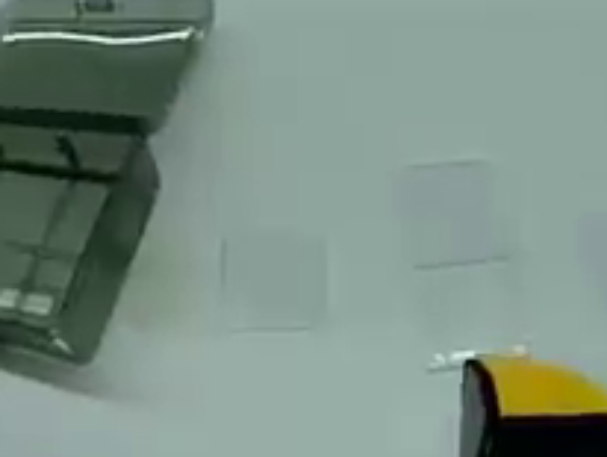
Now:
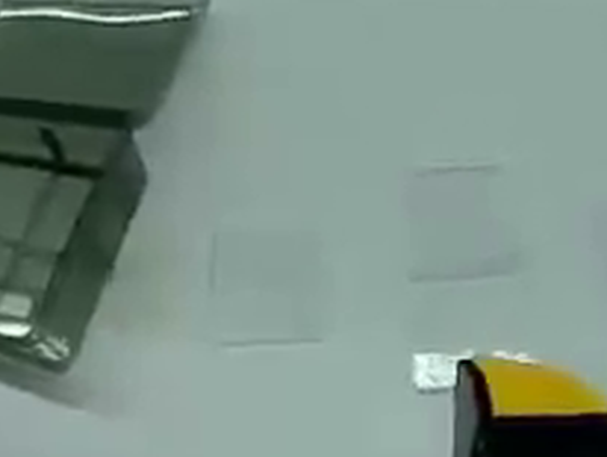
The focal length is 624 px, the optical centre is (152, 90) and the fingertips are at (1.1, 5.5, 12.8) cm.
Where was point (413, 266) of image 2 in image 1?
[414, 258]
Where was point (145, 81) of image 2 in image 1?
[155, 92]
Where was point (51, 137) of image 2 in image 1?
[67, 144]
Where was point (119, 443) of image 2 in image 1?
[138, 433]
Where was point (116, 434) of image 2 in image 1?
[135, 424]
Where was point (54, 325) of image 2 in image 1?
[75, 322]
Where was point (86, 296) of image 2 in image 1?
[106, 293]
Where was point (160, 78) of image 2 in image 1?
[168, 90]
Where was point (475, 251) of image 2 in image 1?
[474, 247]
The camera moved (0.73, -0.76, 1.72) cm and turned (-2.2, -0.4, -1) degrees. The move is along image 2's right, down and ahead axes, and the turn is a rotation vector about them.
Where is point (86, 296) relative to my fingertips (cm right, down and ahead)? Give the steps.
Same point in image 1: (106, 293)
Lens distortion: small
Corrected for the turn = (106, 293) rotated by (2.2, 0.4, 1) degrees = (108, 266)
Disparity in y = 266 - 296 = -30 px
Pixels from centre = 266 - 90 = 176 px
Depth = (focal length * move down - pixels from centre * move ahead) / disparity = (624 * (-0.76) - 176 * 1.72) / (-30) = (-474.24 - 302.72) / (-30) = -776.96 / (-30) = 25.9 cm
Right of the camera: about -2.9 cm
Down from the camera: about 8.9 cm
Offset = (right, down, depth) - fingertips = (-2.9, 8.9, 25.9) - (1.1, 5.5, 12.8) = (-4.0, 3.4, 13.1) cm
If I closed now, would that point be between the fingertips? no
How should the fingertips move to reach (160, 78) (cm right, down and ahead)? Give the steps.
Same point in image 1: (168, 90)
Lens distortion: small
Corrected for the turn = (168, 90) rotated by (2.2, 0.4, 1) degrees = (173, 66)
Disparity in x = 173 - 160 = 13 px
Pixels from centre = 173 - 152 = 21 px
Depth = (focal length * move right - pixels from centre * move ahead) / disparity = (624 * 0.73 - 21 * 1.72) / 13 = (455.52 - 36.12) / 13 = 419.4 / 13 = 32.3 cm
Right of the camera = (x - centre x) * depth / focal length = (160 - 152) * 32.3 / 624 = 0.4 cm
Down from the camera = (y - centre y) * depth / focal length = (78 - 90) * 32.3 / 624 = -0.6 cm
Offset = (right, down, depth) - fingertips = (0.4, -0.6, 32.3) - (1.1, 5.5, 12.8) = (-0.7, -6.1, 19.5) cm
If I closed now, would that point be between the fingertips? no
